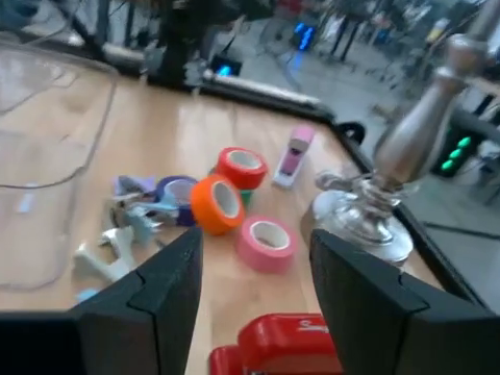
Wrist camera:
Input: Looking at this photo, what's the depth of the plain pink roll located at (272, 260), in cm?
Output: 33.3
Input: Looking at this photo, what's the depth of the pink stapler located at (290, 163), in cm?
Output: 48.2
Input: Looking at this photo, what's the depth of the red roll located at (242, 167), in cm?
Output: 40.6
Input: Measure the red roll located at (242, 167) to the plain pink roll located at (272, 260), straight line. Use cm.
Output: 12.4
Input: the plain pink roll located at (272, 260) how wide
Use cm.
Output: 5.8
